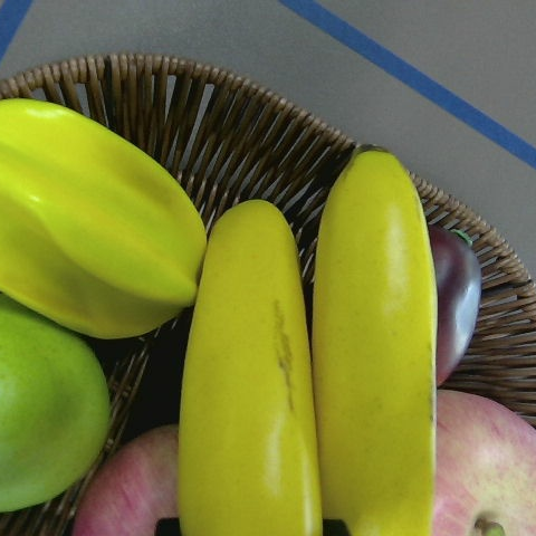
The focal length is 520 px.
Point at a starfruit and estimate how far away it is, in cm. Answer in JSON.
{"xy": [45, 207], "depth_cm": 15.4}
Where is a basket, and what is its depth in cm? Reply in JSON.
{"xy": [236, 144], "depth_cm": 21.8}
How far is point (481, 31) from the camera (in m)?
0.271
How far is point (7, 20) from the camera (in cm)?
21.9
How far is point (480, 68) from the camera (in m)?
0.272
